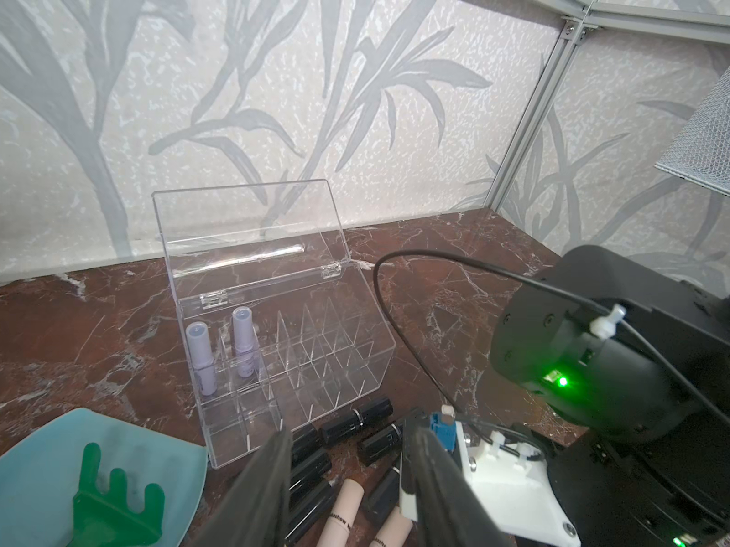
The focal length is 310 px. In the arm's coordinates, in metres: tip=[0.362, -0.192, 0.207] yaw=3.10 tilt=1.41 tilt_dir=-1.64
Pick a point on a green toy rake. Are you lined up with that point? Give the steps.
Green toy rake: pixel (112, 497)
Going straight down, the gripper lands: below the image
Offset right in the image ≈ -0.142 m
Offset up in the image ≈ 0.041 m
Image right, in the arm's axes = (cos(yaw), sin(yaw)) = (cos(3.10), sin(3.10)) = (-0.999, 0.042)
Image up, in the arm's axes = (-sin(yaw), cos(yaw)) = (-0.042, -0.999)
Move = offset right × image right + offset up × image up = -0.142 × (-0.999, 0.042) + 0.041 × (-0.042, -0.999) = (0.140, -0.047) m
New position = tip + move = (0.362, -0.192) + (0.140, -0.047) = (0.502, -0.239) m
Length of the move = √(0.140² + (-0.047)²) = 0.148 m
Lined up (within 0.02 m)? 0.148 ≥ 0.02, so no
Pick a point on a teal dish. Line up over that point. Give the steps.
Teal dish: pixel (33, 473)
Going straight down, the gripper lands: below the image
Offset right in the image ≈ -0.207 m
Offset up in the image ≈ 0.054 m
Image right, in the arm's axes = (cos(yaw), sin(yaw)) = (cos(3.10), sin(3.10)) = (-0.999, 0.042)
Image up, in the arm's axes = (-sin(yaw), cos(yaw)) = (-0.042, -0.999)
Move = offset right × image right + offset up × image up = -0.207 × (-0.999, 0.042) + 0.054 × (-0.042, -0.999) = (0.205, -0.063) m
New position = tip + move = (0.362, -0.192) + (0.205, -0.063) = (0.567, -0.255) m
Length of the move = √(0.205² + (-0.063)²) = 0.214 m
Already lined up (within 0.02 m)? 0.214 ≥ 0.02, so no
